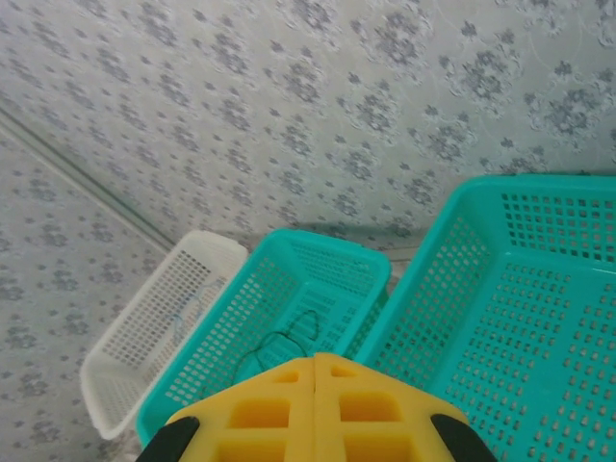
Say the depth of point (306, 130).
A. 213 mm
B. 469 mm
B.

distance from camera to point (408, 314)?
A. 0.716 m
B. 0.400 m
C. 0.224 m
B.

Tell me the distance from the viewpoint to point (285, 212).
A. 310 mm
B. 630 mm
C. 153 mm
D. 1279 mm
B.

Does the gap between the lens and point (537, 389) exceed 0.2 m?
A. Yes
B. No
A.

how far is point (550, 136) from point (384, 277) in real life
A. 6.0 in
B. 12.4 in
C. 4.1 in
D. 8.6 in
D.

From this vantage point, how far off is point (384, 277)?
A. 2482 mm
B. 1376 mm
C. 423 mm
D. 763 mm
C.

